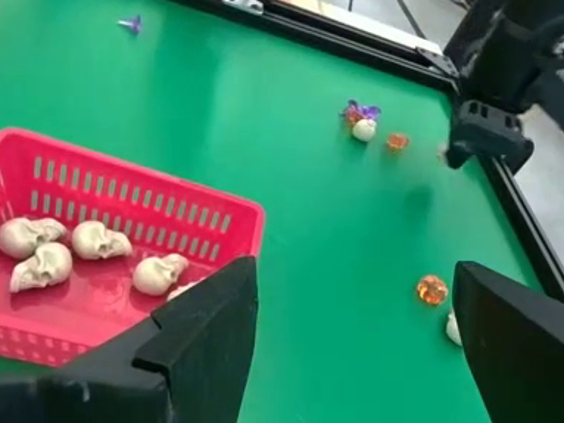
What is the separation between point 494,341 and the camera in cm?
8.3

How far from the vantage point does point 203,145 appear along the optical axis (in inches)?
16.22

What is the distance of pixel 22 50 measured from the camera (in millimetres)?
414

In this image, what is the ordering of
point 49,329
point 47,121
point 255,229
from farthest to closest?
1. point 47,121
2. point 255,229
3. point 49,329

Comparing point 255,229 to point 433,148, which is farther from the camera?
point 433,148

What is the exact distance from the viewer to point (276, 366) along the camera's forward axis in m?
0.291

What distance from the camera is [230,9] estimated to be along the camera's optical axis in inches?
22.76

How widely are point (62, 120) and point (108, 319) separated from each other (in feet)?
0.586

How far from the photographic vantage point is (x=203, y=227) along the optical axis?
0.997ft

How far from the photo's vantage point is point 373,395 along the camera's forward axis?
299 mm

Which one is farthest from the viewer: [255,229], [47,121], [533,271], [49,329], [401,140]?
[401,140]

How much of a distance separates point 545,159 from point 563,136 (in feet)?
1.782

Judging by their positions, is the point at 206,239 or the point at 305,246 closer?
the point at 206,239

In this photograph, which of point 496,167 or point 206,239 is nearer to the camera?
point 206,239

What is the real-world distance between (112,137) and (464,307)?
0.339 metres

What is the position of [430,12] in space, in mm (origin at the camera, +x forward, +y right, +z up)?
(3458, 1114, 1489)

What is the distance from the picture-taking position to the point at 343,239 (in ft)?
1.283

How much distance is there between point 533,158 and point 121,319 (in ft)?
9.260

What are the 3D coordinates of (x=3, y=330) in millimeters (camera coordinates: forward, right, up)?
(211, -118, -50)

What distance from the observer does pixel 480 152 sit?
40.9cm

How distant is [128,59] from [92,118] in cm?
10.3

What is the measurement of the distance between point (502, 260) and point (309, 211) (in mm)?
200

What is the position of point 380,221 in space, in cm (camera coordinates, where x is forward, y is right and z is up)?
(42.3, 8.9, -0.9)
